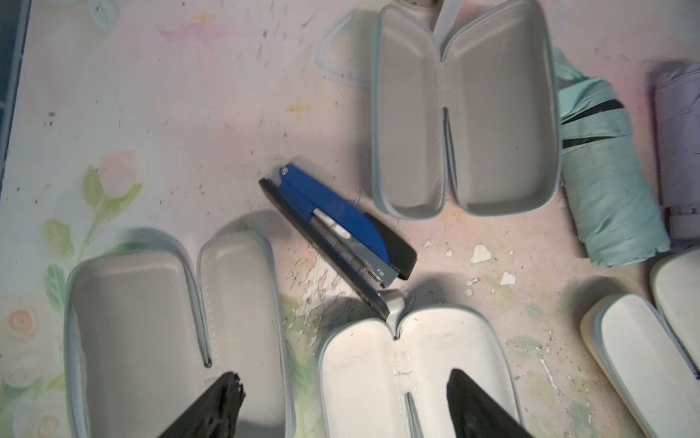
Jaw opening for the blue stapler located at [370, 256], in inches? about 2.0 in
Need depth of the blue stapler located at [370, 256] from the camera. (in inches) about 8.8 in
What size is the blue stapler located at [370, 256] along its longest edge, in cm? about 13.9 cm
